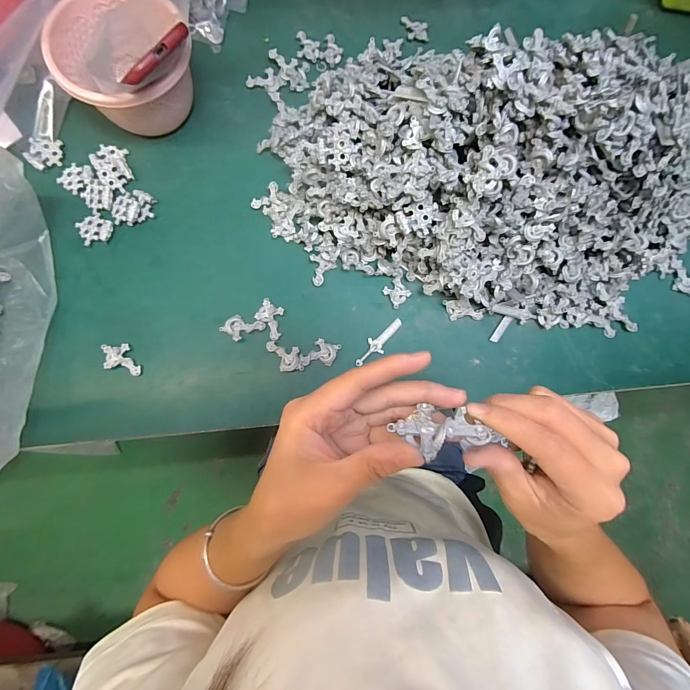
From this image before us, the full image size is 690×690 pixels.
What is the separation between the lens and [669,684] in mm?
215

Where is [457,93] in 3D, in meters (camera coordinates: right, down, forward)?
(0.111, -0.247, 0.338)

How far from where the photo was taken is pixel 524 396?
0.182 m

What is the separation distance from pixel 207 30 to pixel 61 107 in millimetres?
216

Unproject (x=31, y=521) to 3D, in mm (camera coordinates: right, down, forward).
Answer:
(-915, 516, 999)

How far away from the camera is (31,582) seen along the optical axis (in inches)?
39.64

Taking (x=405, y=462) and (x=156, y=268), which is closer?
(x=405, y=462)

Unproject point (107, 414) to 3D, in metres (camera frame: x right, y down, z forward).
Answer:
(-0.270, 0.079, 0.390)

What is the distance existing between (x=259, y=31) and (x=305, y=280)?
1.209ft

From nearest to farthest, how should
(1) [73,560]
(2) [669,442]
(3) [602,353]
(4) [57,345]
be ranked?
(4) [57,345], (3) [602,353], (1) [73,560], (2) [669,442]

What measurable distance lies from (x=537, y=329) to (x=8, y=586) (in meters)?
1.516

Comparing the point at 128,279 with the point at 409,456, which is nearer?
the point at 409,456

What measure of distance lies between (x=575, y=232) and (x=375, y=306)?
0.796ft

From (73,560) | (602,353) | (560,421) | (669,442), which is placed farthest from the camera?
(669,442)

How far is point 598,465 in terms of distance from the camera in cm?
17.0

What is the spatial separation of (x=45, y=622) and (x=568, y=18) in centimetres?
182.4

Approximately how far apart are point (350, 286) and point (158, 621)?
0.363 m

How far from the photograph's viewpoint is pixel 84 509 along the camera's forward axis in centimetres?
102.6

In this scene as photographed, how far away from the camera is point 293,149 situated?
433mm

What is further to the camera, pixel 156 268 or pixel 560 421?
pixel 156 268

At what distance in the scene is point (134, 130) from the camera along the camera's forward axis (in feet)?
1.424

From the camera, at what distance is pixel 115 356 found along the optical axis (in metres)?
0.398

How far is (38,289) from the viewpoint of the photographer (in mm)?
397
